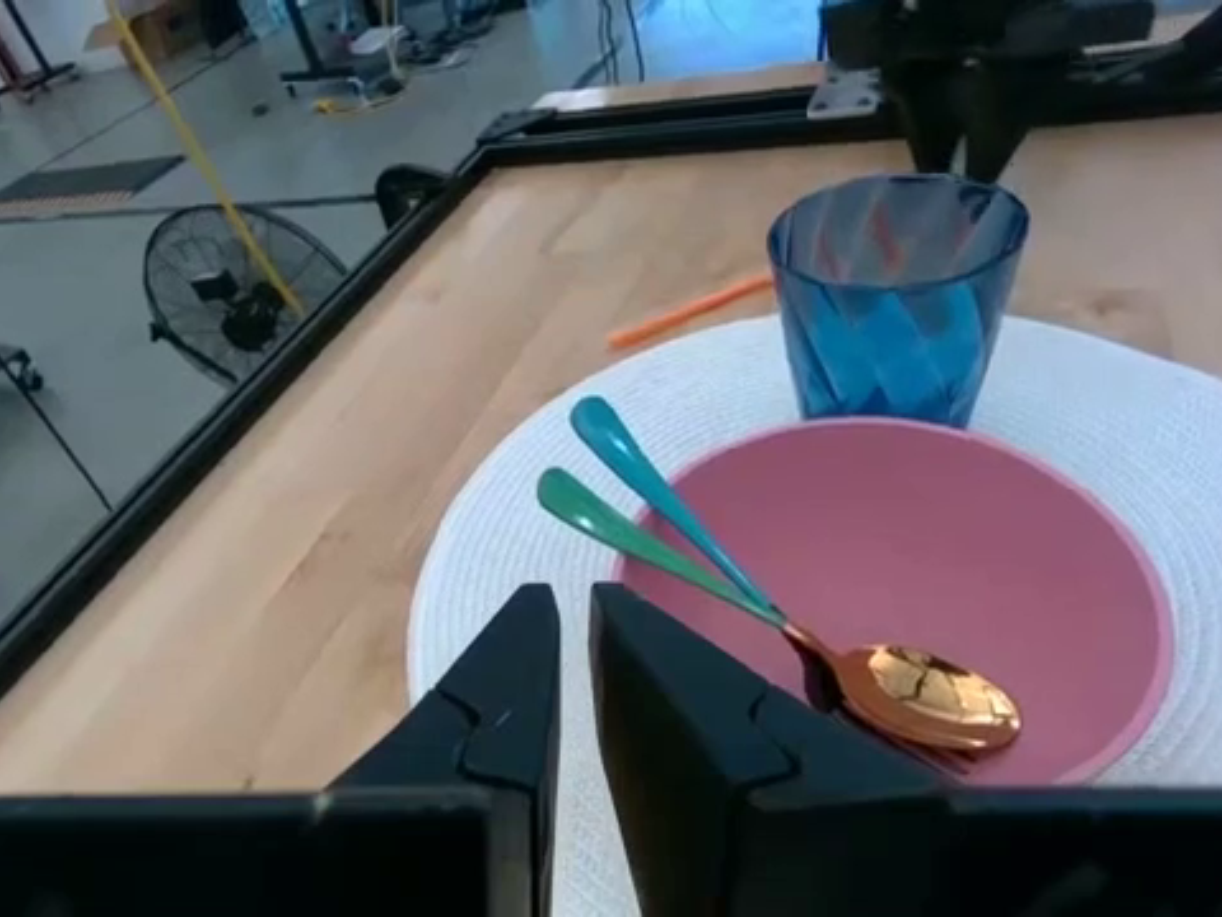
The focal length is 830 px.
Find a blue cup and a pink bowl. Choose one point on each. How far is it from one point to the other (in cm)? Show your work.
Blue cup: at (897, 291), depth: about 28.2 cm
Pink bowl: at (991, 574), depth: about 27.0 cm
Gap across the image: about 9.9 cm
Depth gap = 28.2 - 27.0 = 1.2 cm
Total distance = sqrt(gap across the image^2 + depth gap^2) = sqrt(9.9^2 + 1.2^2) = 10.0 cm
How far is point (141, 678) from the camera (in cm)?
39.6
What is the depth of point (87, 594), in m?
0.452
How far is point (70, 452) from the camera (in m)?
2.414
